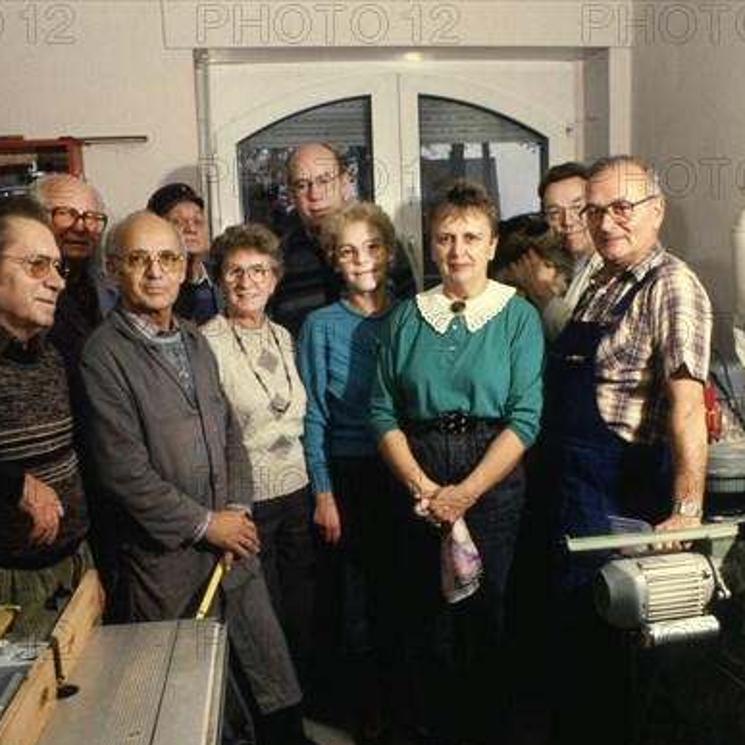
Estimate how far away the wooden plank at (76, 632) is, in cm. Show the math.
Edge pixels: (93, 568), (62, 683)
Actual span: about 19.0 cm
Span in pixels = sqrt((93 - 62)^2 + (683 - 568)^2) = 119 px
Focal length: about 940 px
Distance = focal length * actual span / span in pixels = 940 * 19.0 / 119 = 150.1 cm
